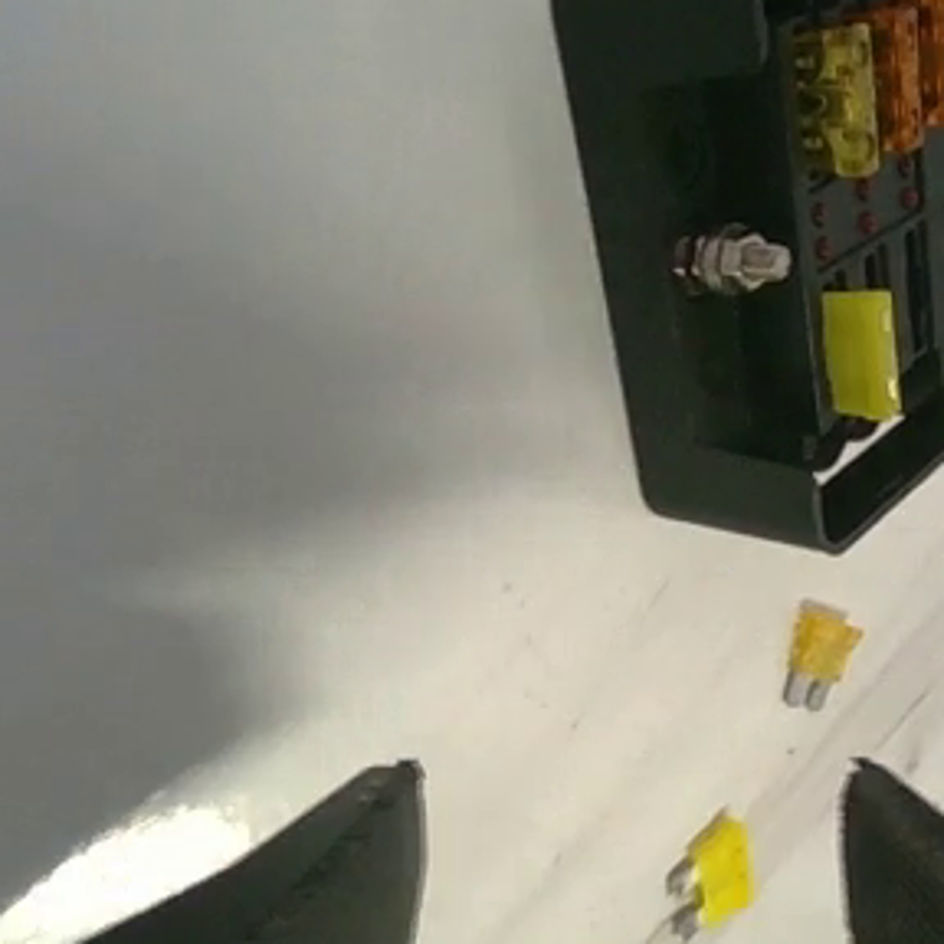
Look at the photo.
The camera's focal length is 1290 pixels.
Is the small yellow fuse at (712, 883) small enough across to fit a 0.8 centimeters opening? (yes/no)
No
